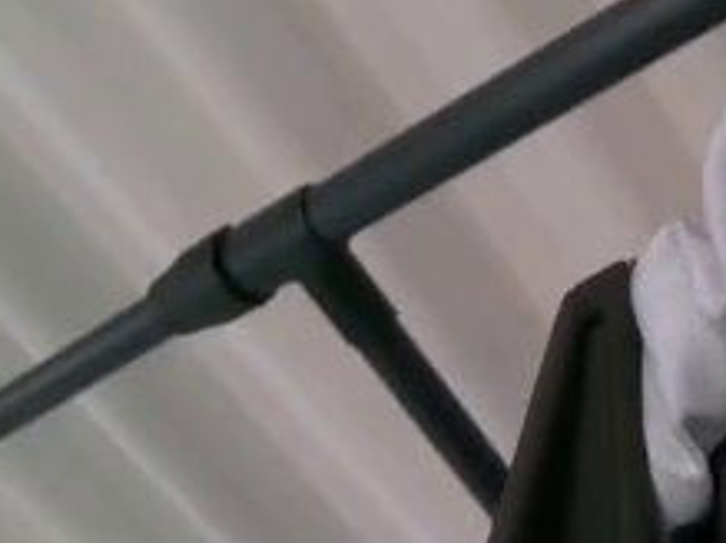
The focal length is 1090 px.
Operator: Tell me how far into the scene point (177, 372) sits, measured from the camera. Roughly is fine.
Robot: 133 centimetres
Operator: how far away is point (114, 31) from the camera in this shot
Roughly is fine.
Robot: 115 centimetres
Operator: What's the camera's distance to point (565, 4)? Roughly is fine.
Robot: 96 centimetres
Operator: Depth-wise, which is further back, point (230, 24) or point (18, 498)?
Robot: Point (18, 498)
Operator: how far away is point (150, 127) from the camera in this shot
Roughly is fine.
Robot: 120 centimetres
